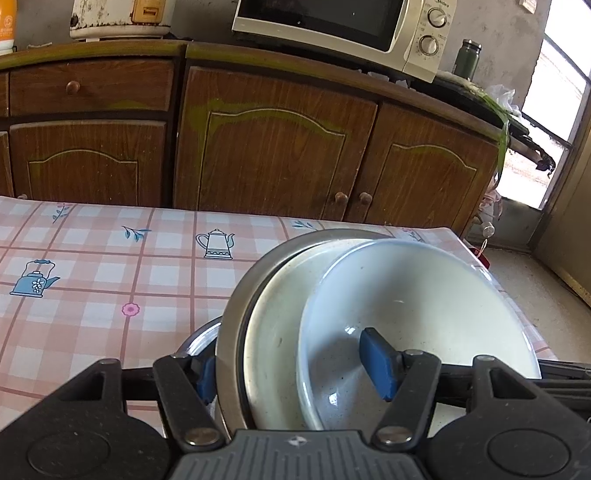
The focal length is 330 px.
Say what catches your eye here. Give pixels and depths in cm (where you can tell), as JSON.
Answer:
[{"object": "microwave", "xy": [335, 14], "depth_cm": 52.5}, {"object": "white plate", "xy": [276, 343], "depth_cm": 10.1}, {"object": "white bowl", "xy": [414, 317], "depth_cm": 15.6}, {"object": "steel plate", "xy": [230, 317], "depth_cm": 11.0}, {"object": "checked tablecloth", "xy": [83, 281], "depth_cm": 29.7}, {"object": "rice cooker", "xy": [126, 0]}]

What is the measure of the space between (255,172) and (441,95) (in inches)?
20.17

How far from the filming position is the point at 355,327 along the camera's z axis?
14.8 centimetres

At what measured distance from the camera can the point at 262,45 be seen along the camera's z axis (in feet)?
1.929

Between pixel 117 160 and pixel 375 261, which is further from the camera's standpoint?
pixel 117 160

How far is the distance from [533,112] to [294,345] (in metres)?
1.911

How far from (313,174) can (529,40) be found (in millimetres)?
1247

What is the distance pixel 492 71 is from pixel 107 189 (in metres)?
1.353

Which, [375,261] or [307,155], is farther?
[307,155]

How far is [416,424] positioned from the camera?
58mm

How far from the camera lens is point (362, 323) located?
150 millimetres

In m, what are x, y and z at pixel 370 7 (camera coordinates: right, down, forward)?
(0.146, -0.471, 0.521)

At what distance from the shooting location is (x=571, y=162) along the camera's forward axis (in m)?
1.493

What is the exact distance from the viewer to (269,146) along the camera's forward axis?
1.919 feet

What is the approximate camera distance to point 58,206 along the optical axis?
1.277ft

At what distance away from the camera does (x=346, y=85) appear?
544 millimetres

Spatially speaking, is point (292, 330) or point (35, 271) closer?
point (292, 330)

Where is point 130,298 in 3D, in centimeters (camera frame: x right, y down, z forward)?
(-16.9, 5.7, 29.9)
